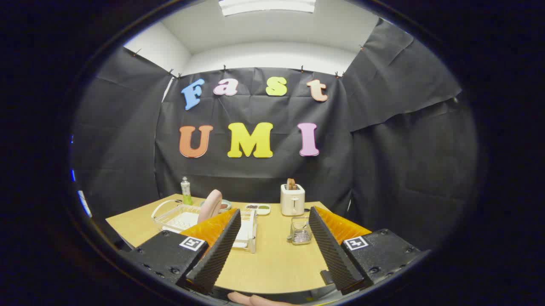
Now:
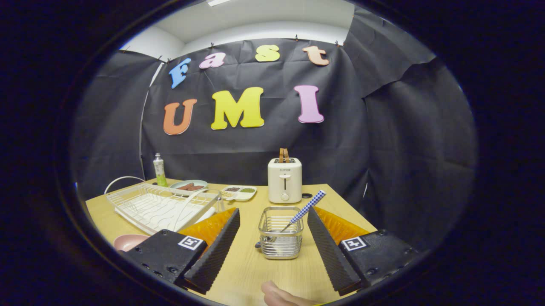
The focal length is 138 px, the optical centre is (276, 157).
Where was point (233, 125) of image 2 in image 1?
[247, 154]
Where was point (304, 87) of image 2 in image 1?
[305, 124]
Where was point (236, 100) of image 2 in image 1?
[249, 133]
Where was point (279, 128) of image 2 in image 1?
[284, 159]
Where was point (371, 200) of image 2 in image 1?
[353, 212]
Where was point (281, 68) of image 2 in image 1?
[287, 103]
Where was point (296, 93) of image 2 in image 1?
[299, 130]
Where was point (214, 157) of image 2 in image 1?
[231, 179]
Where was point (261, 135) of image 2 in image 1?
[270, 164]
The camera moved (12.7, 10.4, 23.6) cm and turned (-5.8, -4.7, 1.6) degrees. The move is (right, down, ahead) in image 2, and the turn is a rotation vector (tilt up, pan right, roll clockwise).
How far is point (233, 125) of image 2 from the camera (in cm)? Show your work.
Same point in image 1: (247, 154)
Lens distortion: too large to triangulate
Depth by eye ≈ 77.7 cm
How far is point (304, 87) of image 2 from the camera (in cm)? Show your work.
Same point in image 1: (305, 124)
Lens distortion: too large to triangulate
Depth by eye ≈ 75.9 cm
